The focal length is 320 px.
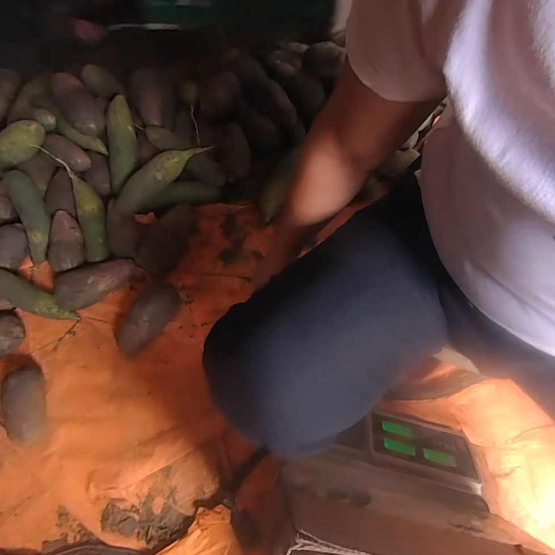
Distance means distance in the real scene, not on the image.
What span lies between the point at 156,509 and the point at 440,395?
0.57 m

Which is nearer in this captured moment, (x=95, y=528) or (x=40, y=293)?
(x=95, y=528)

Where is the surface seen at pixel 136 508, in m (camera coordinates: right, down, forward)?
(-0.256, 0.419, 0.581)

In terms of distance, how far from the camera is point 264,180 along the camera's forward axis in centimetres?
76.0

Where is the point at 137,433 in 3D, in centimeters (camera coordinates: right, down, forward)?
(-27.0, 29.9, 61.5)

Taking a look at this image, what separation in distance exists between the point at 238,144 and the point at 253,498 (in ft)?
2.35

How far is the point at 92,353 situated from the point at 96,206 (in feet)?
1.02

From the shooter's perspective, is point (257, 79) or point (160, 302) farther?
point (257, 79)

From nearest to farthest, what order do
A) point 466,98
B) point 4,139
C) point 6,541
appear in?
1. point 466,98
2. point 6,541
3. point 4,139

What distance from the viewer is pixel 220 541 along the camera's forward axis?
551mm

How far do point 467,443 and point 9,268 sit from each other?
3.196 ft

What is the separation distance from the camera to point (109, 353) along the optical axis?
0.66m

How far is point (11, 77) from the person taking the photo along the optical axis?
0.78 m

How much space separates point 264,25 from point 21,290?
2.109ft

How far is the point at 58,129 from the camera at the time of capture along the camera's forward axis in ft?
2.32

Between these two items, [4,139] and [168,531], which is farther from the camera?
[4,139]

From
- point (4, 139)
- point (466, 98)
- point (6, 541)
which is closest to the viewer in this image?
point (466, 98)

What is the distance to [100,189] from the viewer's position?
70.9 cm

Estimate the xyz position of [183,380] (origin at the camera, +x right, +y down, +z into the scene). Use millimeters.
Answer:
(-187, 205, 636)

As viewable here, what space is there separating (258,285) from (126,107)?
481 mm

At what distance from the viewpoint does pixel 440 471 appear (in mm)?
536

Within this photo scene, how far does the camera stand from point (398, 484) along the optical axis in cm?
50.5

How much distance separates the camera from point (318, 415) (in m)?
0.28
